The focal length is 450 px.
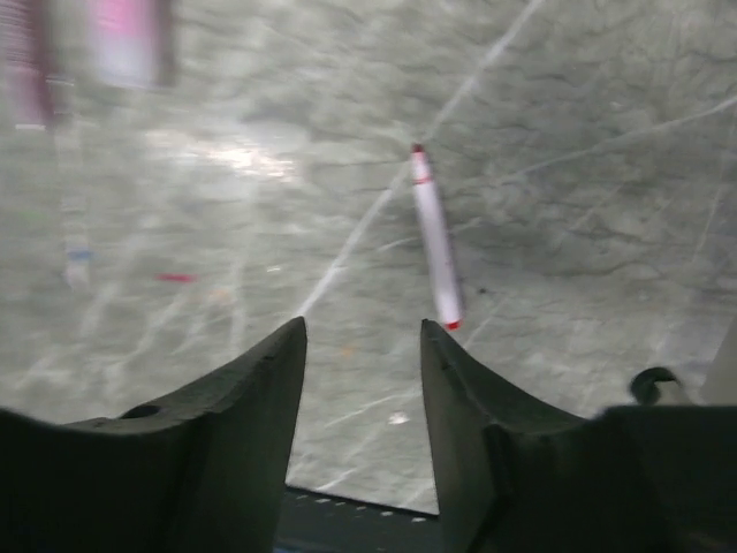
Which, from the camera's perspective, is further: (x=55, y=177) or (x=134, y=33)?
(x=55, y=177)

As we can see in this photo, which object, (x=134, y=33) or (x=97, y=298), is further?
(x=97, y=298)

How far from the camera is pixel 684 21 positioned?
0.158 metres

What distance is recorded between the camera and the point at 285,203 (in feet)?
0.642

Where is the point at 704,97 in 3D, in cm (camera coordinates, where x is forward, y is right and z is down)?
(16.8, 12.3, -6.6)

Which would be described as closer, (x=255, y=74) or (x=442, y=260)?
(x=255, y=74)

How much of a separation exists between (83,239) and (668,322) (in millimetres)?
278

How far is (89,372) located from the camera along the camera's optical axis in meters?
0.246

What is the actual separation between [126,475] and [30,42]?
18.8 cm

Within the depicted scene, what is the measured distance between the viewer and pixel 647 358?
22.3 centimetres

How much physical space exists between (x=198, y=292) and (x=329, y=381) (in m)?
0.081

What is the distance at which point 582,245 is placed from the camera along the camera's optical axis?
198 mm

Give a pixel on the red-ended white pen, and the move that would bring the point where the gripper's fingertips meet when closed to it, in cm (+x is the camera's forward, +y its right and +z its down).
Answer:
(435, 235), offset (4.9, 3.1, -3.5)

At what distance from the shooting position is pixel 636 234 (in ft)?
0.637

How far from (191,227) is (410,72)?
0.379 ft

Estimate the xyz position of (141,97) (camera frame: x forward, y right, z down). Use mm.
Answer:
(178, -94, -70)

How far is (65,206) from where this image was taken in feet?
0.661

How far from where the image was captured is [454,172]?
186mm
